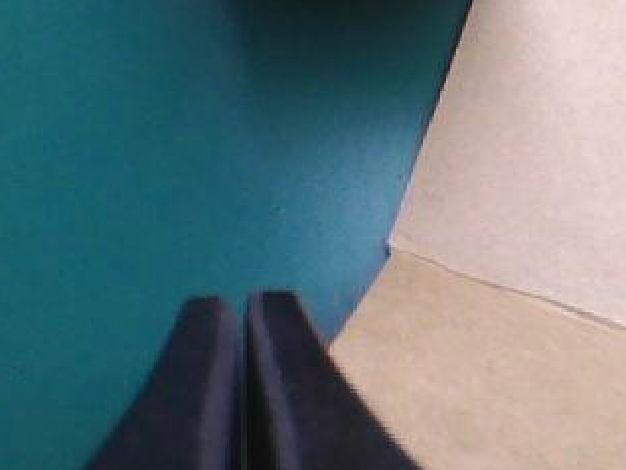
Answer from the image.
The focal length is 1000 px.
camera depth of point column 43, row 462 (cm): 22.0
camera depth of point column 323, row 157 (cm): 23.1
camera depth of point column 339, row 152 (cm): 23.1
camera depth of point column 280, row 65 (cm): 23.7
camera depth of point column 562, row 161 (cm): 22.6
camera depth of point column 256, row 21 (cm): 24.0
